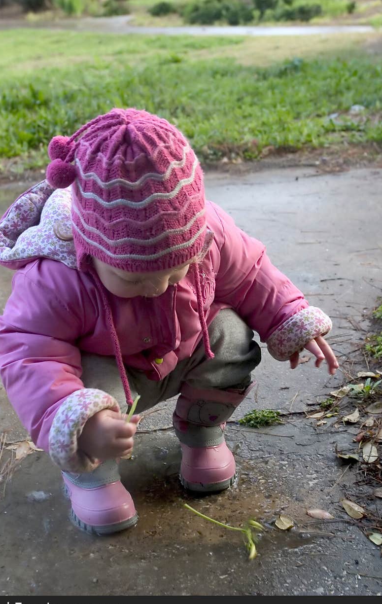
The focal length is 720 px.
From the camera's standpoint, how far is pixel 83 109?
17.2ft

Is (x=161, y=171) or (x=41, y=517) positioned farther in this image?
(x=41, y=517)

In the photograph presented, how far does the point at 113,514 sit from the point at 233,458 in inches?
14.4

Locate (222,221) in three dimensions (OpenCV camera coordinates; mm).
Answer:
(81, -207, 1849)

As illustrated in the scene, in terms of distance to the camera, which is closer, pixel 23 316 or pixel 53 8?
pixel 23 316

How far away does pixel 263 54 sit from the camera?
8.19m

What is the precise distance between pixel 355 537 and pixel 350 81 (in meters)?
4.80

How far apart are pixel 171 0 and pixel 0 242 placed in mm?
17811

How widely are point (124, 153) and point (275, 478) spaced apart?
0.96 metres

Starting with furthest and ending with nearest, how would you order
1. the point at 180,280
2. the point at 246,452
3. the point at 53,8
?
the point at 53,8
the point at 246,452
the point at 180,280

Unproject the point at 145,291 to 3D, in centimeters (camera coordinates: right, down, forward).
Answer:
(-10, -2, 156)

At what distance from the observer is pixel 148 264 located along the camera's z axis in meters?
1.44

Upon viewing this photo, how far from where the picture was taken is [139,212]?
140 centimetres

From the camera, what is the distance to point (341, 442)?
1985mm

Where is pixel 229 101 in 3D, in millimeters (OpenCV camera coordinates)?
(303, -1563, 5568)

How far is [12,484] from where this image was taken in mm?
1911

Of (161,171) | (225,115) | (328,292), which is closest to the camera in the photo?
(161,171)

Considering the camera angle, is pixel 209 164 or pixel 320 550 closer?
pixel 320 550

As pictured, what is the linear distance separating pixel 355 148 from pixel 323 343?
9.36 feet

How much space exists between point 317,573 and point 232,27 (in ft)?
40.1

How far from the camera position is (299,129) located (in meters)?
4.64

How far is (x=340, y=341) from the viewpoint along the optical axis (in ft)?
8.00

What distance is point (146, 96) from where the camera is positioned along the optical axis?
18.7ft
